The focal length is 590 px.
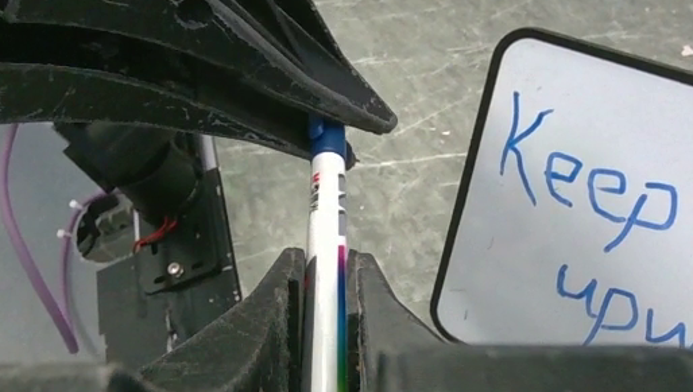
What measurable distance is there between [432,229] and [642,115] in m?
0.22

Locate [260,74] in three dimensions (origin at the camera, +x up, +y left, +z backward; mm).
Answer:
(33, 24, -161)

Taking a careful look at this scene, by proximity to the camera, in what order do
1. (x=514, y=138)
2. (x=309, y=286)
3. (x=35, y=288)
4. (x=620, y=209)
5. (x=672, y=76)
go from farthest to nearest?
1. (x=35, y=288)
2. (x=514, y=138)
3. (x=620, y=209)
4. (x=672, y=76)
5. (x=309, y=286)

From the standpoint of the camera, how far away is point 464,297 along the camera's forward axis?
0.38m

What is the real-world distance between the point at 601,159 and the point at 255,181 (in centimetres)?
33.6

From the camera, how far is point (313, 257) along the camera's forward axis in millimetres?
142

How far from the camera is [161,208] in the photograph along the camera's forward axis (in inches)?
20.38

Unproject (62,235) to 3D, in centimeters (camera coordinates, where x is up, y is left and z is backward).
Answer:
(-3.7, 27.1, -56.2)

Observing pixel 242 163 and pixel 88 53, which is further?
pixel 242 163

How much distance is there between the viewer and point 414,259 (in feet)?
1.51

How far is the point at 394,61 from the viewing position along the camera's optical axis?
1.935 feet

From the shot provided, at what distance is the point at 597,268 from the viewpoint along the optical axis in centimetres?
30.9

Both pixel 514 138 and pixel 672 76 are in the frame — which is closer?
pixel 672 76

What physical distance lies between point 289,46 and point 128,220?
42.7 centimetres

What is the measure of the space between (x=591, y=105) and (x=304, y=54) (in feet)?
0.56

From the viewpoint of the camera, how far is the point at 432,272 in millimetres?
450

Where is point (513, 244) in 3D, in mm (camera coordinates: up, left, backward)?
(-28, -98, -341)

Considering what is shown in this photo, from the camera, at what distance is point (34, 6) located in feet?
0.38

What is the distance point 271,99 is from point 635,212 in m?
0.20

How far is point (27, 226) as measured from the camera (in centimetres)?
59.0

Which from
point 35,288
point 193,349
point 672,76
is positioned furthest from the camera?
point 35,288

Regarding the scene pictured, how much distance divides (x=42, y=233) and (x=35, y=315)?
0.09 m

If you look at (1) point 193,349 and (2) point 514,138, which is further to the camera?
(2) point 514,138
